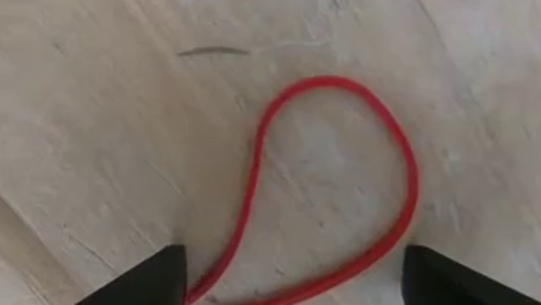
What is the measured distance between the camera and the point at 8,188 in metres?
0.092

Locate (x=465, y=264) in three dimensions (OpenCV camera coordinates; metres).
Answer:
(0.040, 0.023, 0.101)

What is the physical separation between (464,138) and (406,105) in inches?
0.51

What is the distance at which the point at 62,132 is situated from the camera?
0.089 m

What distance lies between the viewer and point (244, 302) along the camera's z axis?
10.2 centimetres

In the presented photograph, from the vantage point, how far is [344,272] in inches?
3.91

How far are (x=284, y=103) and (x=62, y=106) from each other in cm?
4.0

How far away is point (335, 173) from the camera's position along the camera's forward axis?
3.70 inches

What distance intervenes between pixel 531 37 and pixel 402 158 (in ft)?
0.097

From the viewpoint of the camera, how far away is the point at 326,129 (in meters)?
0.091

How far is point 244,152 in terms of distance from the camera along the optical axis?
9.2 centimetres

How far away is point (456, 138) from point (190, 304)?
6.2cm

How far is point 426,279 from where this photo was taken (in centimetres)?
9.2

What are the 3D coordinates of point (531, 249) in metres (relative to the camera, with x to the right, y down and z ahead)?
(0.052, 0.020, 0.100)
